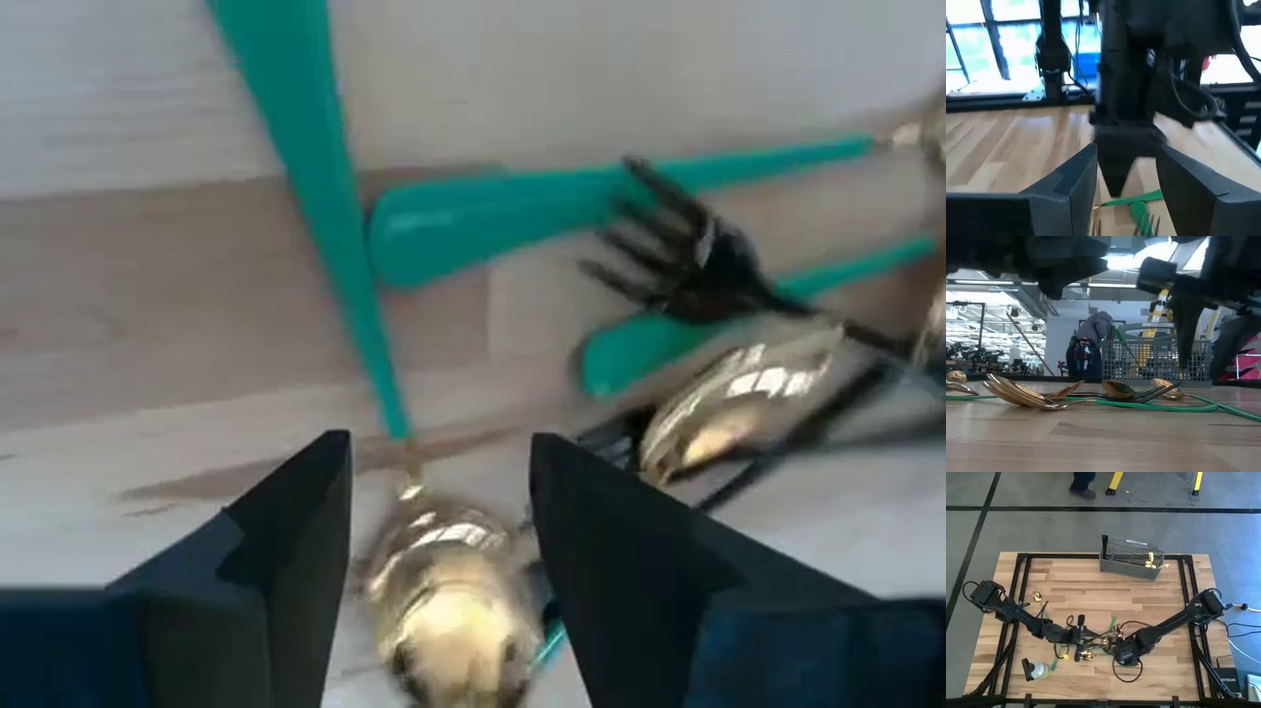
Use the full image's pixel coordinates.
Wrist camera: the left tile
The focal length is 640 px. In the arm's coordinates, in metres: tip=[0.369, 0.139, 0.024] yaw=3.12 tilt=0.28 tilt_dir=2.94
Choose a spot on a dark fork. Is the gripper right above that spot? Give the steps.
Dark fork: pixel (687, 247)
Spot straight below the gripper: (399, 386)
Offset right in the image ≈ 0.064 m
Offset up in the image ≈ 0.026 m
Image right, in the arm's axes = (cos(yaw), sin(yaw)) = (cos(3.12), sin(3.12)) = (-1.000, 0.022)
Image up, in the arm's axes = (-sin(yaw), cos(yaw)) = (-0.022, -1.000)
Move = offset right × image right + offset up × image up = 0.064 × (-1.000, 0.022) + 0.026 × (-0.022, -1.000) = (-0.065, -0.025) m
Target = tip + move = (0.369, 0.139) + (-0.065, -0.025) = (0.304, 0.114) m
Length of the move = √((-0.065)² + (-0.025)²) = 0.070 m
Lined up (within 0.02 m)? 0.070 ≥ 0.02, so no
